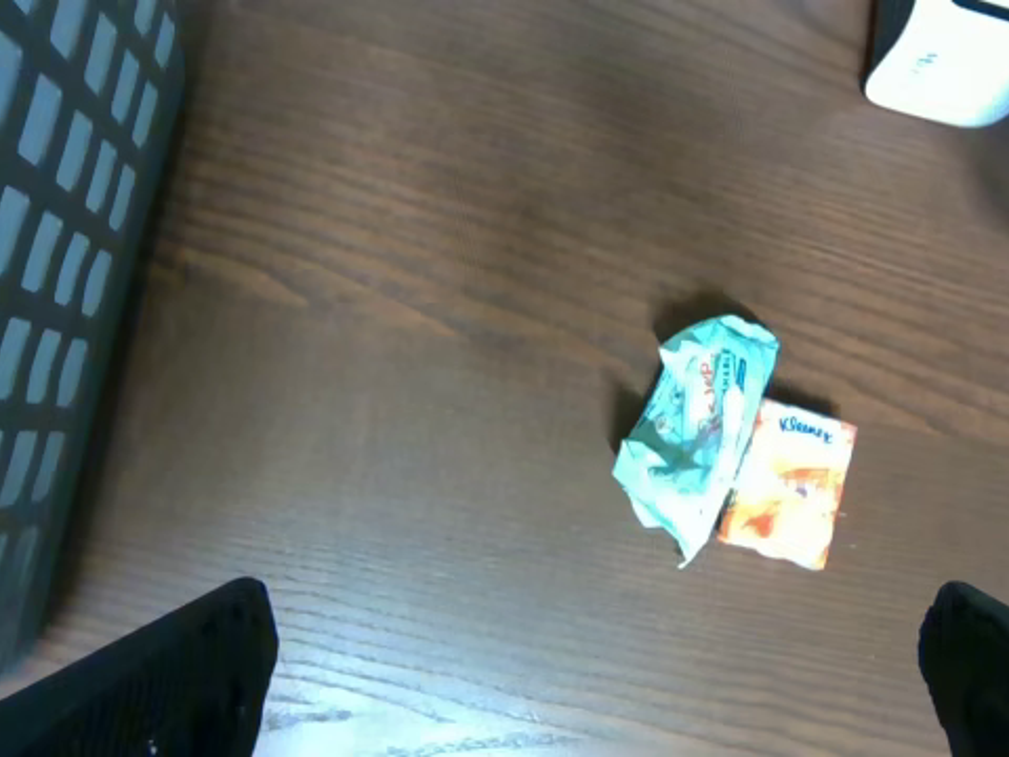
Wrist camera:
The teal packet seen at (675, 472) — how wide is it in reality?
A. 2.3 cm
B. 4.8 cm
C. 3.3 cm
B
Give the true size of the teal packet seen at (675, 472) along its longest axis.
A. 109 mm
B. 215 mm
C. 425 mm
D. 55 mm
A
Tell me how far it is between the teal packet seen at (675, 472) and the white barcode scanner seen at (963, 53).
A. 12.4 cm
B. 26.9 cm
B
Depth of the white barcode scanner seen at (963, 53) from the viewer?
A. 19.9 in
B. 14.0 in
B
